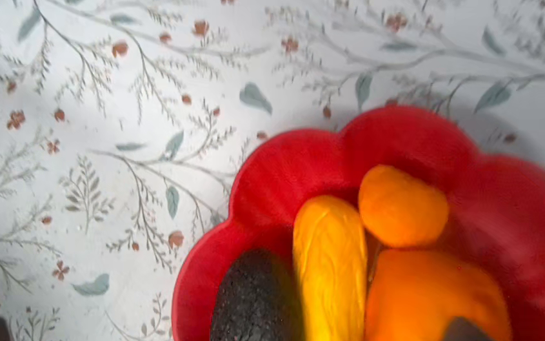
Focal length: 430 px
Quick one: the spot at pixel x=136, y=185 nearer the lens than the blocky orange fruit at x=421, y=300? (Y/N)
N.
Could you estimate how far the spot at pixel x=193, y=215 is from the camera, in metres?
0.330 m.
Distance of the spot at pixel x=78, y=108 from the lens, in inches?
13.9 in.
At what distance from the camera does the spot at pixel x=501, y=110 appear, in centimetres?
34.2 cm.
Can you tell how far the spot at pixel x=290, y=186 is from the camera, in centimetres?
30.3 cm.
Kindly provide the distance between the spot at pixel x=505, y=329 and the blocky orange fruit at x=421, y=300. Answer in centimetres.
4.5 cm.
